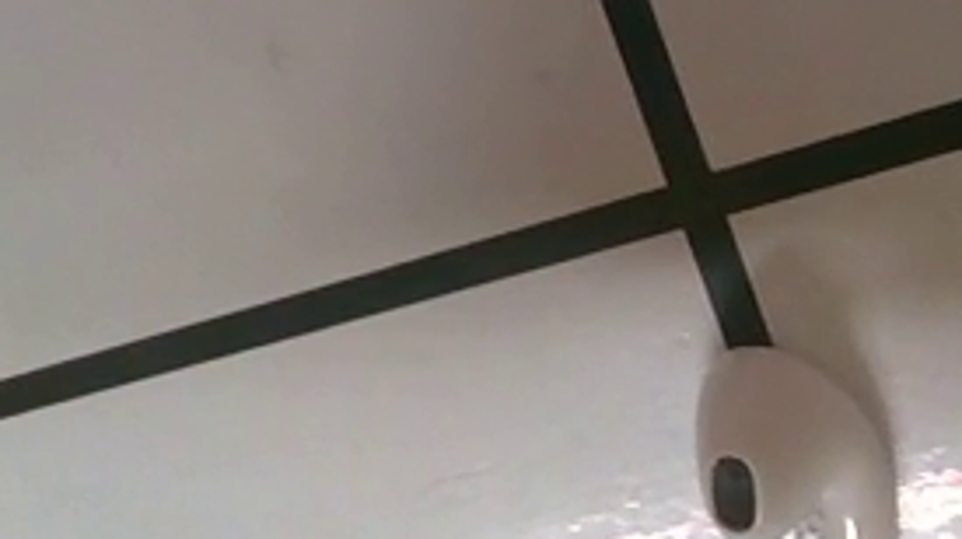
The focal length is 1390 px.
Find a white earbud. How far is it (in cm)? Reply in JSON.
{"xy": [771, 456], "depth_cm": 12.1}
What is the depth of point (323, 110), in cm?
12.3
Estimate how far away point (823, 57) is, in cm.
11.2
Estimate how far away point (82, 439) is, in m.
0.139
